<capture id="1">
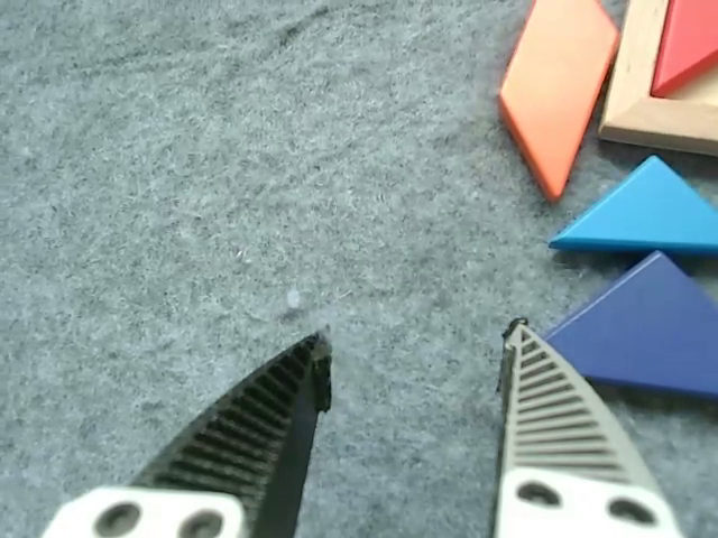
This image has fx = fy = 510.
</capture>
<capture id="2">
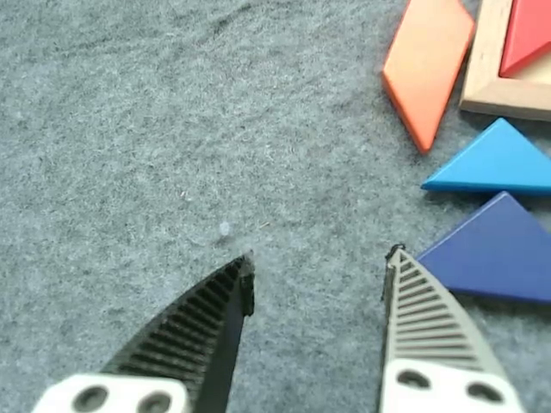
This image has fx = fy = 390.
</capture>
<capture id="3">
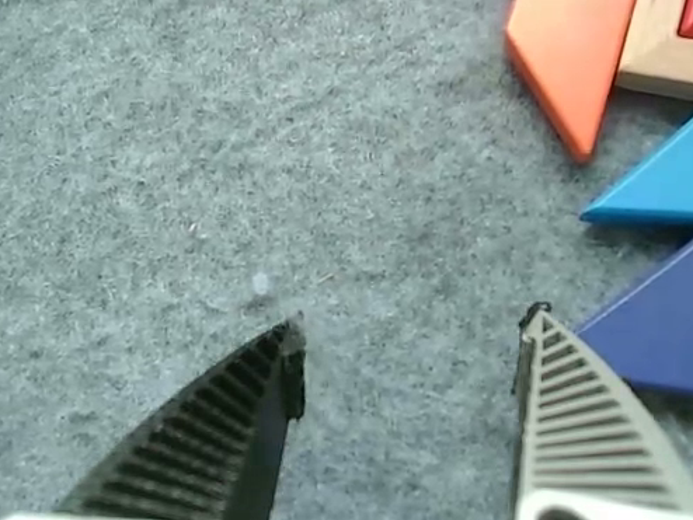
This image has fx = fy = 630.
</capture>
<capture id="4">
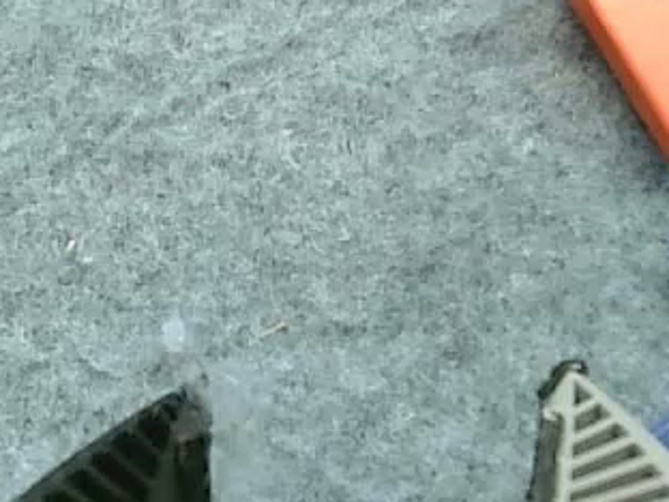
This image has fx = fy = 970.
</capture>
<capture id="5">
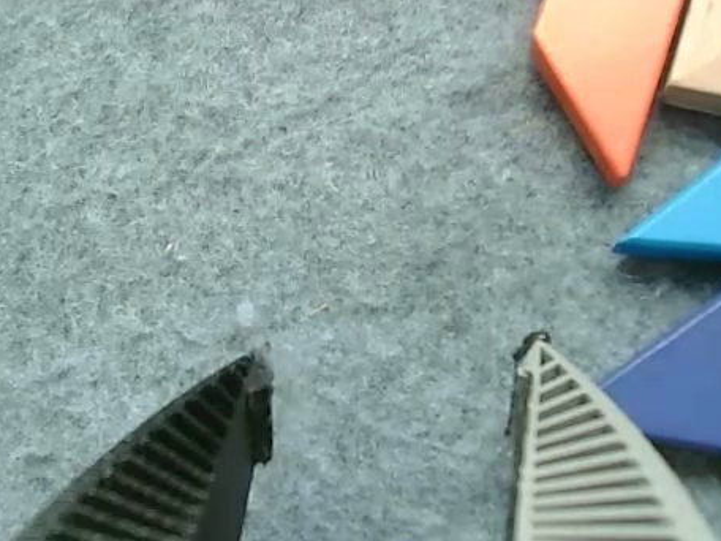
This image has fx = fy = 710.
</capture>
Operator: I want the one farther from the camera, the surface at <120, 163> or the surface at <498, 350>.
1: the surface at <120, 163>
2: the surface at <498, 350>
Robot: 1
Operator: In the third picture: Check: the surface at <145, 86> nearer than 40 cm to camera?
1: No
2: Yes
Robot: 2
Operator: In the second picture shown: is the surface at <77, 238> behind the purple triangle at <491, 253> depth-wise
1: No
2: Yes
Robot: 2
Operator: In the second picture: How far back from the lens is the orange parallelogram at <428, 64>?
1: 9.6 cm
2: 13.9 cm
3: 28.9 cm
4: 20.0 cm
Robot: 2
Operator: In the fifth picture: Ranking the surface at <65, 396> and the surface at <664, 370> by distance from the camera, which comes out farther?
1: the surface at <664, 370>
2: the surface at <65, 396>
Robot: 2
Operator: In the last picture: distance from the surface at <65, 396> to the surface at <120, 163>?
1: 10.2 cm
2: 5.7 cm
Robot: 2
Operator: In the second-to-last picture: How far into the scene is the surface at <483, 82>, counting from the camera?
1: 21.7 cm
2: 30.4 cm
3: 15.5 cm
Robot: 3
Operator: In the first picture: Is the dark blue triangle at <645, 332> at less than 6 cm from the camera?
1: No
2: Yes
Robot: 1
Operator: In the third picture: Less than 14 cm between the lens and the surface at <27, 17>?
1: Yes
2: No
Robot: 2
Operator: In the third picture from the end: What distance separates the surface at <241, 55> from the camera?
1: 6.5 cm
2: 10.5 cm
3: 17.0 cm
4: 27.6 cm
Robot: 3
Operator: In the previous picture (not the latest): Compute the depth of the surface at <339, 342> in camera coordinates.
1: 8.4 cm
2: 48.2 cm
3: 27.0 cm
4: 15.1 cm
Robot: 4
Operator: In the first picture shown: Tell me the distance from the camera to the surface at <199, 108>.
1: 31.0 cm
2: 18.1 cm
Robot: 2
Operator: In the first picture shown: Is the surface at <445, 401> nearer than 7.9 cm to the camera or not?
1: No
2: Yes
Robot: 1
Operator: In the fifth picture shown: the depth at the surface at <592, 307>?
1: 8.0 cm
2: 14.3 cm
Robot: 2
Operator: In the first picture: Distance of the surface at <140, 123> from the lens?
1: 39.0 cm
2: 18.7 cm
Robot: 2
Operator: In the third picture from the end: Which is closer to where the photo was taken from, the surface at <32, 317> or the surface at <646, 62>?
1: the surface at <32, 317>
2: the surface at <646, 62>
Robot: 2
